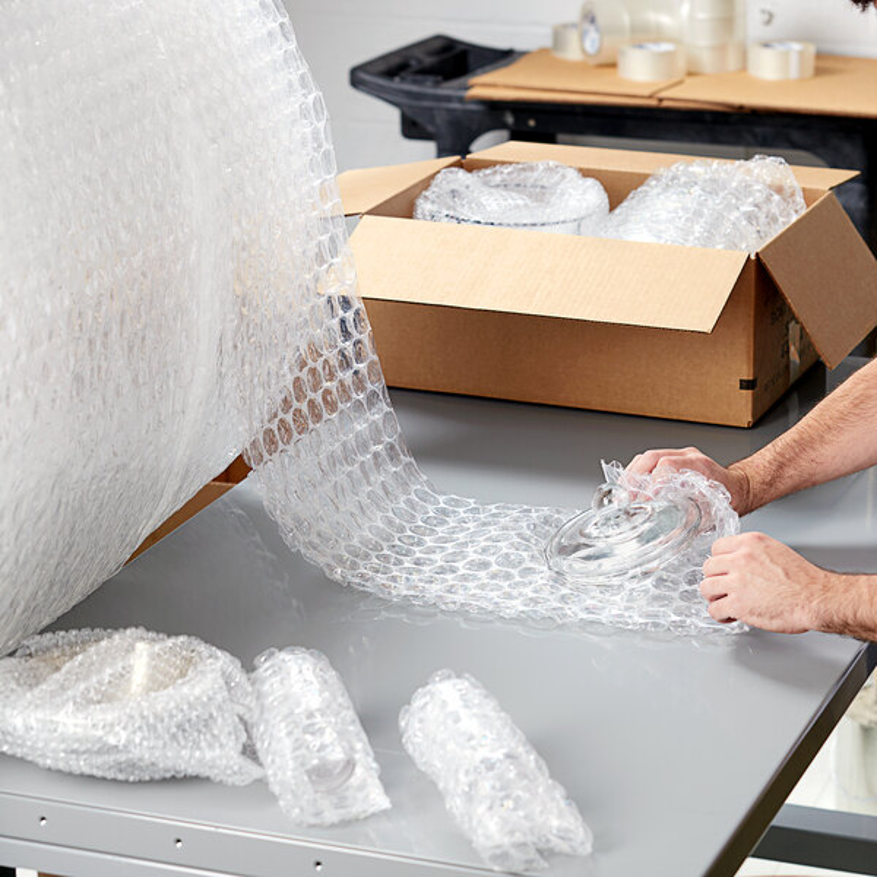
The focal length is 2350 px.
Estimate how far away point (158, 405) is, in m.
2.140
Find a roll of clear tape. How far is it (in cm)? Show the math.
Pixel: (781, 60)
Endpoints: (747, 60), (814, 59)
Apparent size = √((814 − 747)² + (60 − 59)²) = 67 px
Real size ≈ 11.6 cm
Depth = focal length × real size ÷ apparent size = 2350 × 11.6 ÷ 67 = 406.9 cm
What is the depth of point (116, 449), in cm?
209.3
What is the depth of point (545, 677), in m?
2.072
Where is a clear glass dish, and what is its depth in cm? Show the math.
Pixel: (623, 537)
Endpoints: (545, 557), (702, 515)
Apparent size = √((702 − 545)² + (557 − 515)²) = 163 px
Real size ≈ 15.4 cm
Depth = focal length × real size ÷ apparent size = 2350 × 15.4 ÷ 163 = 222.0 cm
